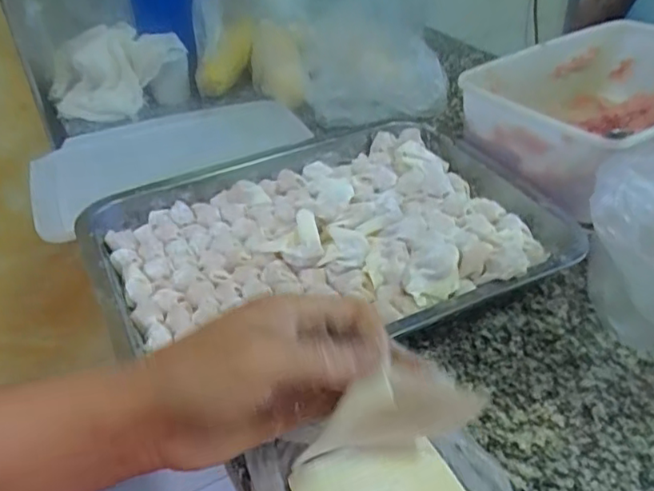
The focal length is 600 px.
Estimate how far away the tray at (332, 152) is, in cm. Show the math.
Edges: (115, 354), (577, 222)
Physical size: about 38.9 cm
Apparent size = sqrt((577 - 115)^2 + (354 - 222)^2) = 480 px
Distance = focal length * physical size / apparent size = 600 * 38.9 / 480 = 48.6 cm
